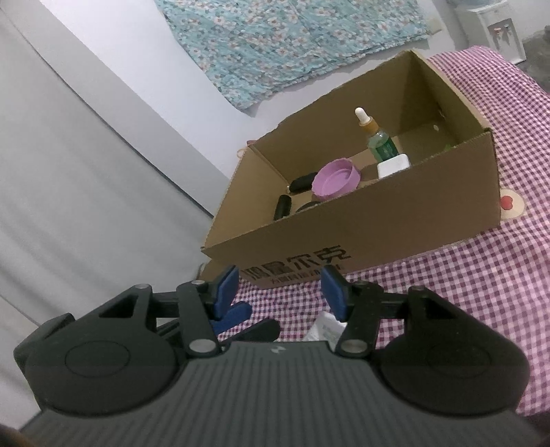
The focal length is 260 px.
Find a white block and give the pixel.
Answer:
(393,166)

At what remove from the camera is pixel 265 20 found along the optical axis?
1.210 metres

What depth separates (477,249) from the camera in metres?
0.211

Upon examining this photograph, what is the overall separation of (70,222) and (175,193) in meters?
0.640

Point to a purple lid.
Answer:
(337,180)

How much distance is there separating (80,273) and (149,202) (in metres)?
0.543

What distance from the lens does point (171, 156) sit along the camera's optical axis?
124.1 centimetres

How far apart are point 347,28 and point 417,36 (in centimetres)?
43.0

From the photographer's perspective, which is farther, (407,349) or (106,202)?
(106,202)

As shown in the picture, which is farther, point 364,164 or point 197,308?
point 364,164

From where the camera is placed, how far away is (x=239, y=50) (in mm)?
1379

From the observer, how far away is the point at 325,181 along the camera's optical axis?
1.345 ft

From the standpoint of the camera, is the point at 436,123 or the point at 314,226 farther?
the point at 436,123

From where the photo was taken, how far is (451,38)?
1.033 m

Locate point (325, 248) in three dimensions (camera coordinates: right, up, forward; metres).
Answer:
(0.048, -0.037, 0.264)

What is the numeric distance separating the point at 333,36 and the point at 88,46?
52.76 inches

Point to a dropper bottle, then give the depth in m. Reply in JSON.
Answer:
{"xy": [376, 142], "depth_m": 0.314}

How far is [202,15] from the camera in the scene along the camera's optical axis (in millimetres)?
1196

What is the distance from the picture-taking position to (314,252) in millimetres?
273

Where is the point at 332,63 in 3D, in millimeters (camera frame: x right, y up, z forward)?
(324, 916, 1375)
